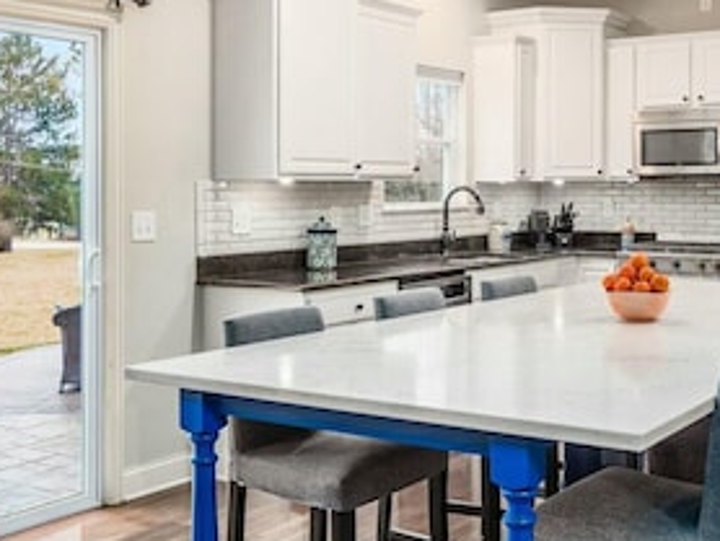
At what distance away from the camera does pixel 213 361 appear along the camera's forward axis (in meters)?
2.65

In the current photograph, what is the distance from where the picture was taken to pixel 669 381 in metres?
2.30

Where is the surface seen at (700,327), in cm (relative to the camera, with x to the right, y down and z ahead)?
(106, 18, 320)

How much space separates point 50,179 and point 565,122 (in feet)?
12.0

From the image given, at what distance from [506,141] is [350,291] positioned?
2287mm

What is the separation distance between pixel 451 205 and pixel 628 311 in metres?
3.50

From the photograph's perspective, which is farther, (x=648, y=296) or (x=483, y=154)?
(x=483, y=154)

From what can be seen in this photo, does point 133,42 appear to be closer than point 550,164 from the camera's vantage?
Yes

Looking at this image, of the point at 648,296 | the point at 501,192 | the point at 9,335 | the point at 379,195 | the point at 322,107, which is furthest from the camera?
the point at 501,192

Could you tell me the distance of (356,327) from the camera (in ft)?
10.8

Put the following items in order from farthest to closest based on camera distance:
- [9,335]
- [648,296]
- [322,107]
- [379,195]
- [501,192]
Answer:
[501,192] → [379,195] → [322,107] → [9,335] → [648,296]

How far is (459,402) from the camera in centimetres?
210

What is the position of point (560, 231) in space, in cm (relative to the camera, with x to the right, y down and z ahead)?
(143, -28, 735)

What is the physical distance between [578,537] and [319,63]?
329 centimetres

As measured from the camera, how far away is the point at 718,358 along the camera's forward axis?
2.59 meters

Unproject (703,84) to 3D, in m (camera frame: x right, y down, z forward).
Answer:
(2.20, -1.19, 6.47)

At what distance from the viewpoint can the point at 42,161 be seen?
437cm

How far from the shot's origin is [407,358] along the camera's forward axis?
266 centimetres

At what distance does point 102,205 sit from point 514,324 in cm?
201

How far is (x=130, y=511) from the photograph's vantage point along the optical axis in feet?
14.8

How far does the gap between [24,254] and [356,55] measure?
199cm

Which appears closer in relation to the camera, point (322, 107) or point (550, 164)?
point (322, 107)

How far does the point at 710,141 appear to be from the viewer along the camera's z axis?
6396 millimetres
